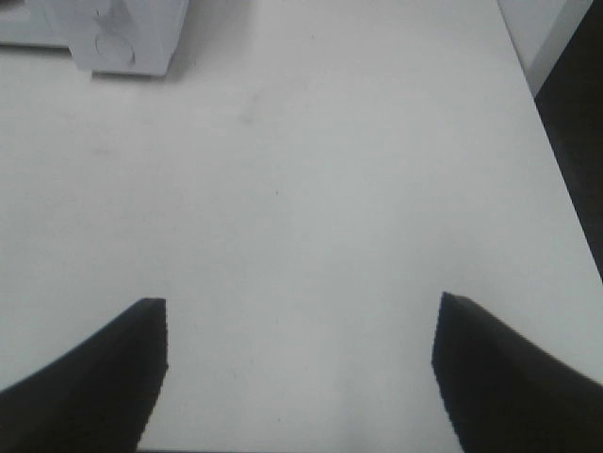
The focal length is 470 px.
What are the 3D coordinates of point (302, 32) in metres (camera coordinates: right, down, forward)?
(0.001, -0.219, 0.590)

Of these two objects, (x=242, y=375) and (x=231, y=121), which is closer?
(x=242, y=375)

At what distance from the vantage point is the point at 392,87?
0.540 meters

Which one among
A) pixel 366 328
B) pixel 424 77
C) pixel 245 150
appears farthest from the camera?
pixel 424 77

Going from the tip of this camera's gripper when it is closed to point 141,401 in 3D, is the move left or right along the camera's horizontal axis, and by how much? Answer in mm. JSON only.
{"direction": "left", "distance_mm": 34}

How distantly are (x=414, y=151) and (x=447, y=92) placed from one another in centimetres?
10.5

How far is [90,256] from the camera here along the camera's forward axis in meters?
0.398

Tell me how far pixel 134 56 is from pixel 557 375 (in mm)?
483

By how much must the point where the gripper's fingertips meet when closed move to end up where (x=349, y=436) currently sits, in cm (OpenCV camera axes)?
(3.3, 12.6, 20.7)

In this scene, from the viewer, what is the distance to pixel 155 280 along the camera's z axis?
1.274 ft

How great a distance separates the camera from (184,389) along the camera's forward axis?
341 millimetres

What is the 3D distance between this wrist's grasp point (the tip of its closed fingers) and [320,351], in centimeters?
25.2

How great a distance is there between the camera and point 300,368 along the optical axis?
0.352 meters

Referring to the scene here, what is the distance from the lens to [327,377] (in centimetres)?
34.9

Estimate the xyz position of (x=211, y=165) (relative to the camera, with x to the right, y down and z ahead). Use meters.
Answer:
(-0.088, -0.042, 0.461)

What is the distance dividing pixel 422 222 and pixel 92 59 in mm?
364

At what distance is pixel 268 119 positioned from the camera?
50.0cm

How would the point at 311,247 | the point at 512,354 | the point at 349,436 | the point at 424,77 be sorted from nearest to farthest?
the point at 512,354 → the point at 349,436 → the point at 311,247 → the point at 424,77

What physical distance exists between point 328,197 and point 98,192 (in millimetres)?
213

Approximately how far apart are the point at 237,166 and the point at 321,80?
157mm

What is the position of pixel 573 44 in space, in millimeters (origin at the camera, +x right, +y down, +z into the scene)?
(306, -184, 535)

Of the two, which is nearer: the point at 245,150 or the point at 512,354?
the point at 512,354

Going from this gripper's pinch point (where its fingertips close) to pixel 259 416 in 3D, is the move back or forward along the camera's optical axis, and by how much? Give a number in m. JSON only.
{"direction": "forward", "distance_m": 0.212}

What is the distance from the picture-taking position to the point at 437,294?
0.392 metres

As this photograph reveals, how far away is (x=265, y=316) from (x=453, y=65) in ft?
1.263

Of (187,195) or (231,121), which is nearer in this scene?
(187,195)

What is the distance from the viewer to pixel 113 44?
46.4 centimetres
